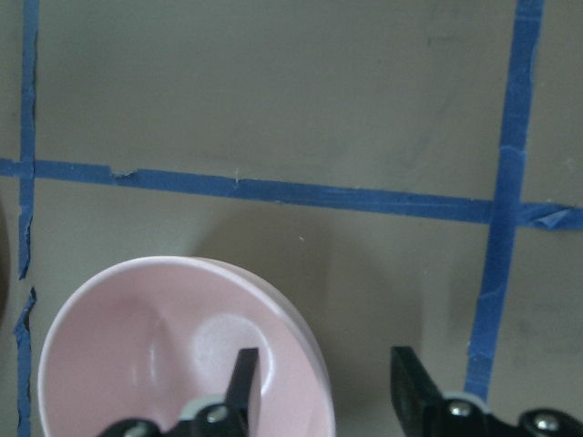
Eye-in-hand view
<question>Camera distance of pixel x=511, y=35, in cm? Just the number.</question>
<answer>16.6</answer>
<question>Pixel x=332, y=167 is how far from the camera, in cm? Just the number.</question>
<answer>18.9</answer>
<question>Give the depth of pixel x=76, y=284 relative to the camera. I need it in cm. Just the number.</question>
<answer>23.1</answer>
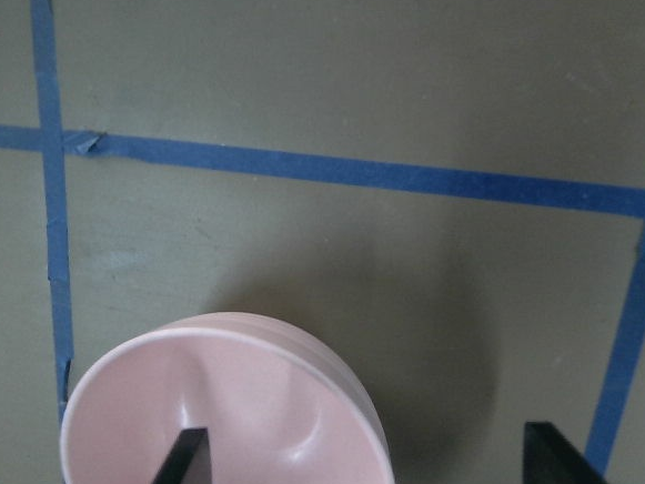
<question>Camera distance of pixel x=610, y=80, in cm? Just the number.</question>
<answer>17.0</answer>
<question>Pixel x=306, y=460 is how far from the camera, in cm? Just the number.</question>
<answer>21.7</answer>
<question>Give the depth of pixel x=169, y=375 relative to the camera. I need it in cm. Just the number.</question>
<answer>21.4</answer>
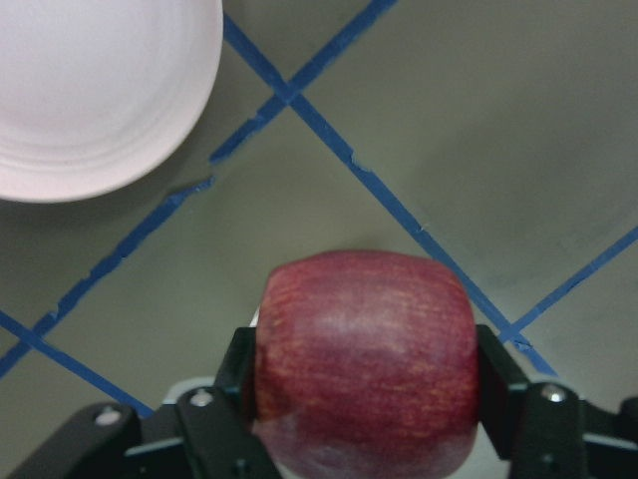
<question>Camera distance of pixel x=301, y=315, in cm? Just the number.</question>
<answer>13.2</answer>
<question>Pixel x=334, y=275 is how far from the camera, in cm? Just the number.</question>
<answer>14.1</answer>
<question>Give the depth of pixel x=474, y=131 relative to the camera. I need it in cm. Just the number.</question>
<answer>29.5</answer>
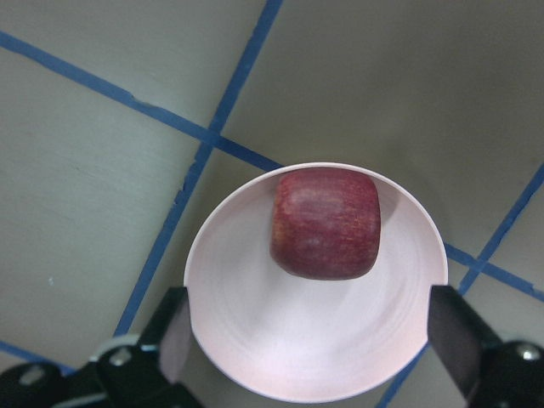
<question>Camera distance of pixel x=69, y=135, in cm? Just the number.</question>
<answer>28.7</answer>
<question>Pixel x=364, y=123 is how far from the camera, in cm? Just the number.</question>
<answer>29.1</answer>
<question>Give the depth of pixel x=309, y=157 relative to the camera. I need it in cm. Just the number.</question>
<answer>29.7</answer>
